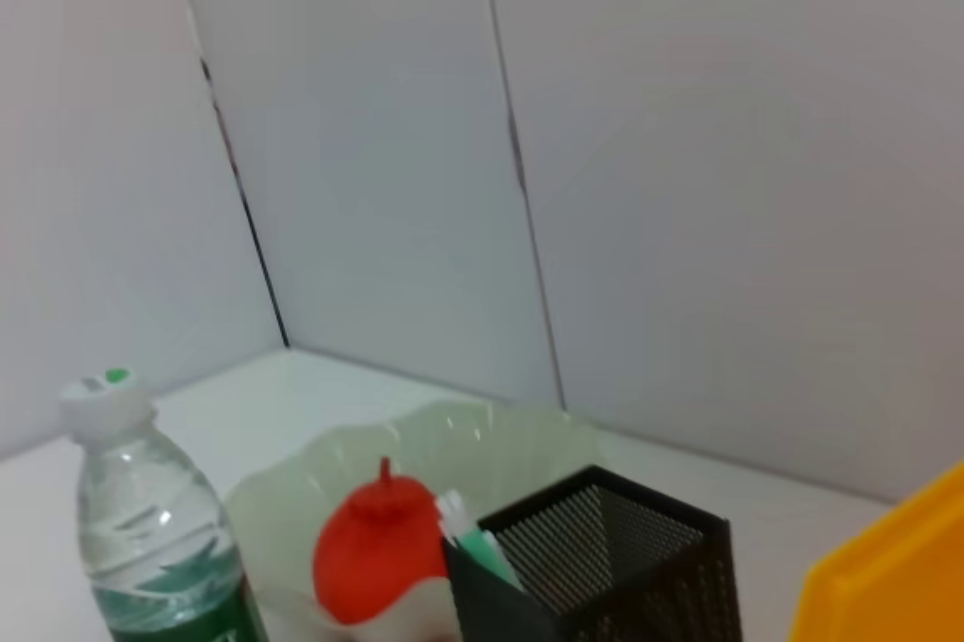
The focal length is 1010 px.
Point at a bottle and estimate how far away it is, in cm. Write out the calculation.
Position in the image: (161, 560)
Endpoints: (96, 599), (235, 547)
Apparent span = sqrt((235 - 96)^2 + (599 - 547)^2) = 148 px
Physical span ≈ 5.7 cm
Distance from the camera = focal length * physical span / apparent span = 1010 * 5.7 / 148 = 38.9 cm
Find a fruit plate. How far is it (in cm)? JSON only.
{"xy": [488, 451], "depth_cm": 59.7}
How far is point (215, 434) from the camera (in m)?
0.824
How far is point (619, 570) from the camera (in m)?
0.397
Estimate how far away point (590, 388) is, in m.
0.668
